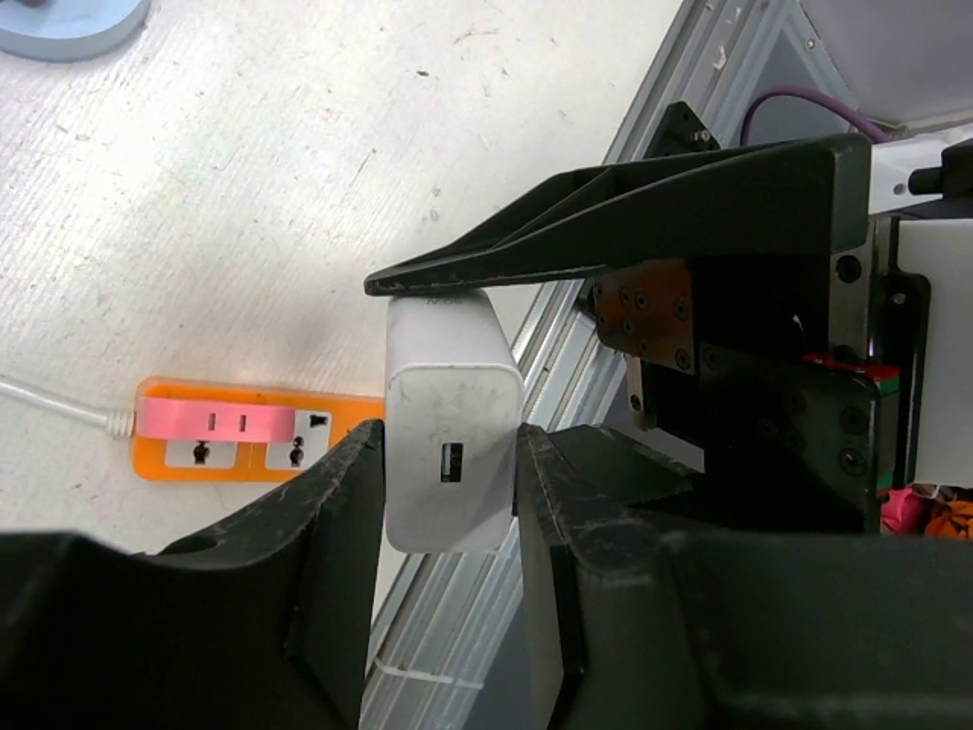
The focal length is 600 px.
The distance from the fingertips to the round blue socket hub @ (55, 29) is 26.5cm.
